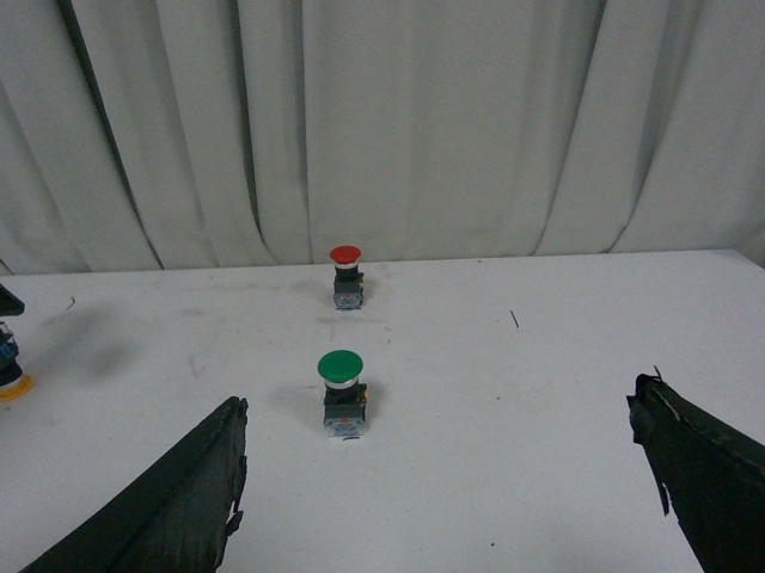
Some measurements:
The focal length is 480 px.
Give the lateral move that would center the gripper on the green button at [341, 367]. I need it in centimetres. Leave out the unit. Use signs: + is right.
-4.4

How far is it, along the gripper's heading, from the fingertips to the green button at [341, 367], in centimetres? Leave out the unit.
23.5

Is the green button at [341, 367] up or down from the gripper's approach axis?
down

